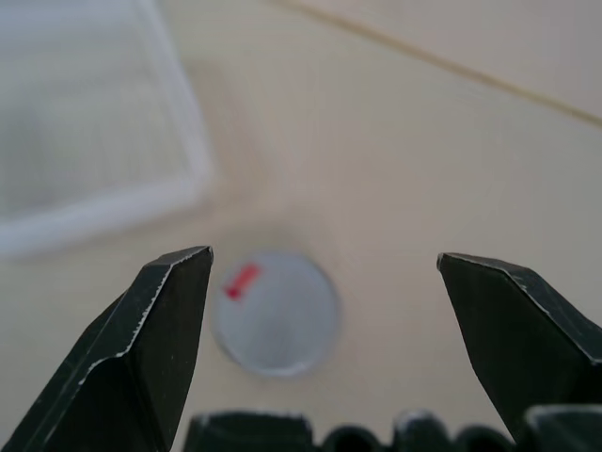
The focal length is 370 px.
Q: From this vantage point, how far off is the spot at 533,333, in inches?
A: 2.6 inches
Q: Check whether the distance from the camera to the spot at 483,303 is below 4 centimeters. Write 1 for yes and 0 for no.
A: 0
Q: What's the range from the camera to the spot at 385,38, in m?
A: 0.258 meters
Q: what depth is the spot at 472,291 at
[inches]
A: 3.4 inches
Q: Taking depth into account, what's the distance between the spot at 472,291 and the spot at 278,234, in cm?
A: 9.5 centimeters
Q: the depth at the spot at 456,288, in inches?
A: 3.7 inches
